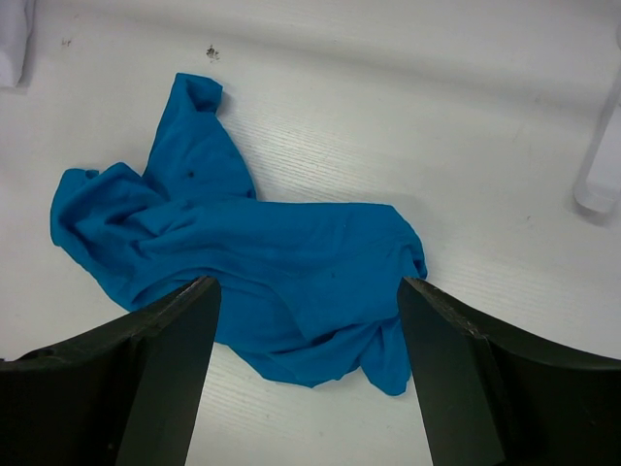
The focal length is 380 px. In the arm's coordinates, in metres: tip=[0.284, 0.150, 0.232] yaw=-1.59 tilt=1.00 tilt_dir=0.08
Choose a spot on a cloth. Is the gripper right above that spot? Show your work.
Cloth: at (309, 274)
Spot straight below the gripper: (342, 284)
Error right in the image ≈ -0.029 m
Error up in the image ≈ 0.008 m
Image right, in the arm's axes = (cos(yaw), sin(yaw)) = (cos(-1.59), sin(-1.59)) = (-0.019, -1.000)
Image up, in the arm's axes = (-sin(yaw), cos(yaw)) = (1.000, -0.019)
Move = error right · image right + error up · image up = -0.029 · (-0.019, -1.000) + 0.008 · (1.000, -0.019) = (0.009, 0.029) m
Goal = tip + move = (0.284, 0.150) + (0.009, 0.029) = (0.293, 0.179) m
Length of the move = √(0.009² + 0.029²) = 0.030 m
Lined up (within 0.02 m)? 0.030 ≥ 0.02, so no
